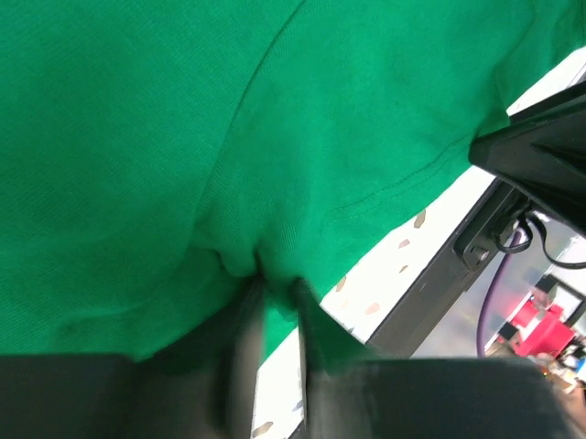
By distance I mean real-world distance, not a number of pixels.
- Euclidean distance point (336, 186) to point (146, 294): 8 cm.
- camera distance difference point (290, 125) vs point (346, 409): 7 cm.
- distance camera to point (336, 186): 14 cm.
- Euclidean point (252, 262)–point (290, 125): 5 cm.
